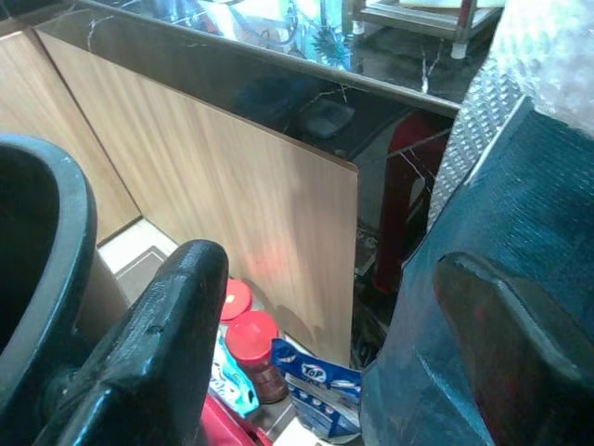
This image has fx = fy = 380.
what is distance of point (346,397) to the camera
In cm, please. Round it. Leave out the unit.
72
Checking: how far is point (440,105) from point (346,397)? In cm, please. Round it. Leave out the unit.
62
the depth at point (557,57)? In cm, please. Round it. Leave out the unit.
13
please estimate depth for point (252,199)
In cm, please. Round it. Leave out the unit.
64
Say which is nearer to the lens: point (553,352) or point (440,105).
point (553,352)
